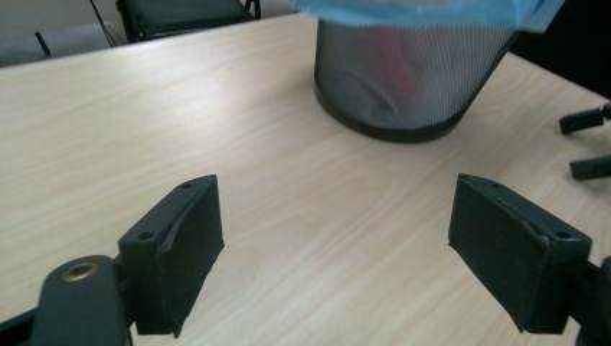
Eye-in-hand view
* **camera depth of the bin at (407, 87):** 0.301 meters
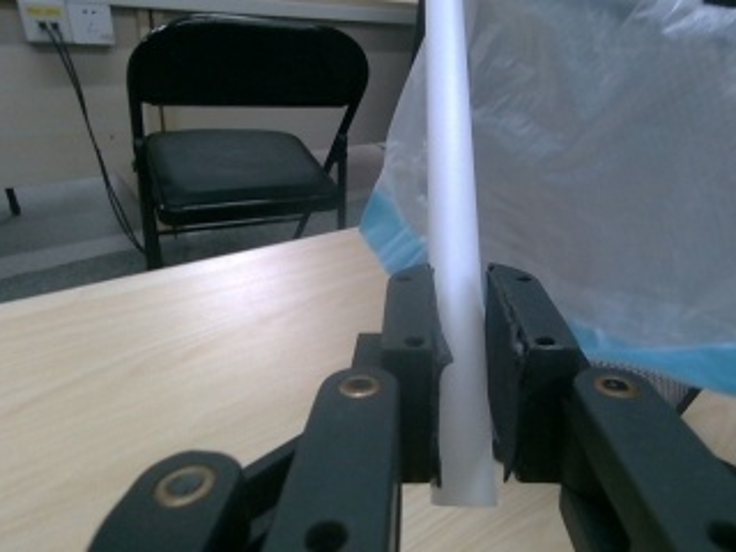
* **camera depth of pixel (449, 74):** 0.157 meters
